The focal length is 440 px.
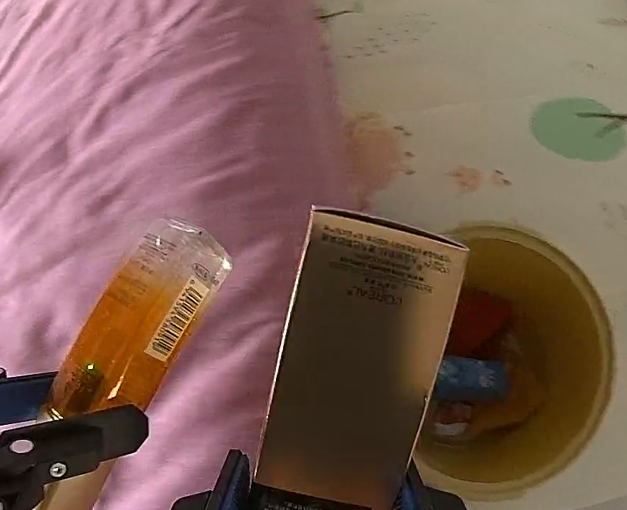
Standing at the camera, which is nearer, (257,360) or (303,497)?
(303,497)

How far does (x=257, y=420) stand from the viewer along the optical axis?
0.202 meters

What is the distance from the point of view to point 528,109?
2.512 feet

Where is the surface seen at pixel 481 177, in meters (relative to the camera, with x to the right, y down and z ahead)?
(0.298, -0.149, 0.746)

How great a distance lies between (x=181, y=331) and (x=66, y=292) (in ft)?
0.519

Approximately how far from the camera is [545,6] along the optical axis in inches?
33.02

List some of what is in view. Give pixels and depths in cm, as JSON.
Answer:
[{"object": "pink bedspread", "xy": [104, 84], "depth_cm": 31.5}, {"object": "round yellow trash bin", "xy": [583, 327], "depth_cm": 42.9}]

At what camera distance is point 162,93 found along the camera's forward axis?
0.959 ft

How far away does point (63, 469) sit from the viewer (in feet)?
0.331

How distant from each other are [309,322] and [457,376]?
1.798 feet

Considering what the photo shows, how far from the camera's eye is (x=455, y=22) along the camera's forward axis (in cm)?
86.9

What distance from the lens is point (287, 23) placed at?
35.8cm

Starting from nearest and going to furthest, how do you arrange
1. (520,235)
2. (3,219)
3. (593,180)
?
1. (3,219)
2. (520,235)
3. (593,180)

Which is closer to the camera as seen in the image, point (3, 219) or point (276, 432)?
point (276, 432)

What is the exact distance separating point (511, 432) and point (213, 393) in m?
0.498

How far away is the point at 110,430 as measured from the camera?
123mm

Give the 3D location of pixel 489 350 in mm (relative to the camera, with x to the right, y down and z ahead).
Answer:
(258, 132, 595)

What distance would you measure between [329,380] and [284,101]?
248 mm
